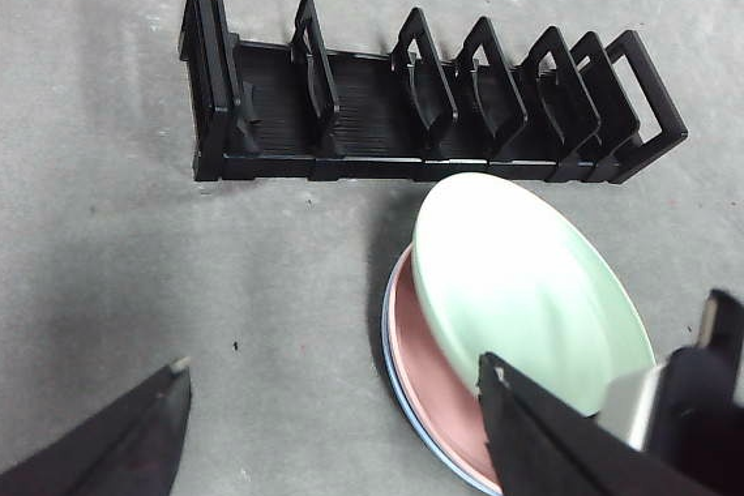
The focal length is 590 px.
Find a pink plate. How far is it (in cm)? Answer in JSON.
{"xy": [424, 368], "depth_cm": 39.0}
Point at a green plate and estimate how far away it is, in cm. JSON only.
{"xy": [516, 285], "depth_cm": 40.9}
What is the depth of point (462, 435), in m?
0.38
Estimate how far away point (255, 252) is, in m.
0.40
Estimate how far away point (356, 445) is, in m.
0.36
